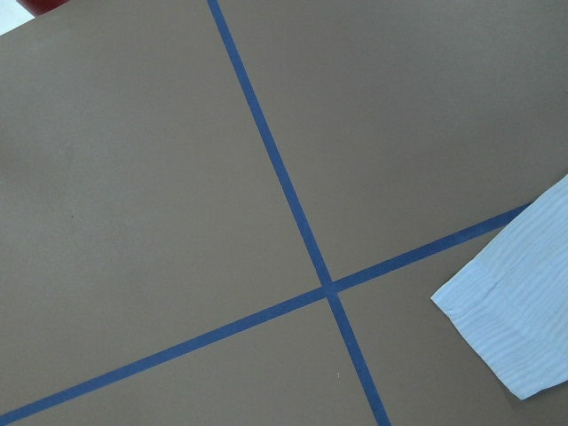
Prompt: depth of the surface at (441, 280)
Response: about 34.6 cm

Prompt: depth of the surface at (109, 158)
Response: about 41.6 cm

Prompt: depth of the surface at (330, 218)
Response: about 37.0 cm

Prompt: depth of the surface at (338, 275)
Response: about 36.0 cm

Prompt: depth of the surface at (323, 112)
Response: about 39.0 cm

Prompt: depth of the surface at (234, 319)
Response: about 36.7 cm

